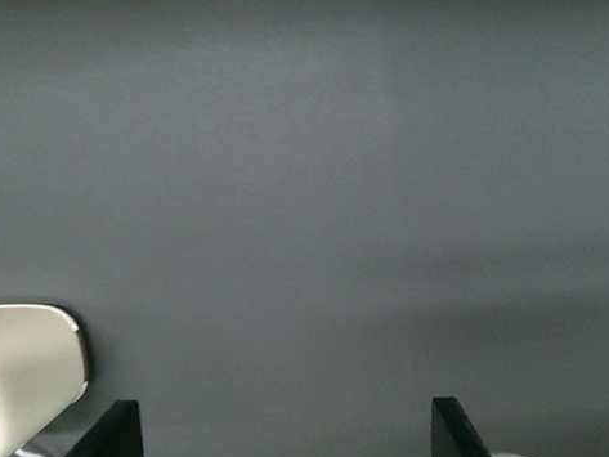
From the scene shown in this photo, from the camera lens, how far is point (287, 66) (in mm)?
559

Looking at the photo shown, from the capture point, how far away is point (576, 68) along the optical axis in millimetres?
527

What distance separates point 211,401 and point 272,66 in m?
0.418

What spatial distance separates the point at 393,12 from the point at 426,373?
0.419m

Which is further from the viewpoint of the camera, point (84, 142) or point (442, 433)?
point (84, 142)

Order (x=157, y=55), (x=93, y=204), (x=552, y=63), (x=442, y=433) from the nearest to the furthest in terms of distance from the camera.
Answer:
(x=442, y=433) < (x=552, y=63) < (x=157, y=55) < (x=93, y=204)

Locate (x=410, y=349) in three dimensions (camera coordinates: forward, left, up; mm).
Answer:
(598, -128, -147)

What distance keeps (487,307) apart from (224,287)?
315 mm

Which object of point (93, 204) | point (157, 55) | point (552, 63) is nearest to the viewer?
point (552, 63)

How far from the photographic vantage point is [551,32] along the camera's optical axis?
1.719ft

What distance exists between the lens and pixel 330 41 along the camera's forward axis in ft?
1.805

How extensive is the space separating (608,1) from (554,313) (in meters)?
0.342

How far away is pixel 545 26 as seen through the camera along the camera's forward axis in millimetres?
524

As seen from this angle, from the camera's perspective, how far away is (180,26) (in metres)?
0.565

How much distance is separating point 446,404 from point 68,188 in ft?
1.901

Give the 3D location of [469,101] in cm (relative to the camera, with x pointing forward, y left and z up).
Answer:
(54.5, -18.1, 14.0)

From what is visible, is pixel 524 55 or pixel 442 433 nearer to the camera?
pixel 442 433

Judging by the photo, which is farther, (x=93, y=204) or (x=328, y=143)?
(x=93, y=204)

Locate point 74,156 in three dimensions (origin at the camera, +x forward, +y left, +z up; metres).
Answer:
(0.602, 0.274, 0.086)

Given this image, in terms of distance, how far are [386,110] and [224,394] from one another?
0.402 m

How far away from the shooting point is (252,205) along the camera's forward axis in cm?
58.9

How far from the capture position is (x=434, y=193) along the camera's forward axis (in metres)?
0.565

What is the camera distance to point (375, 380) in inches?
23.98
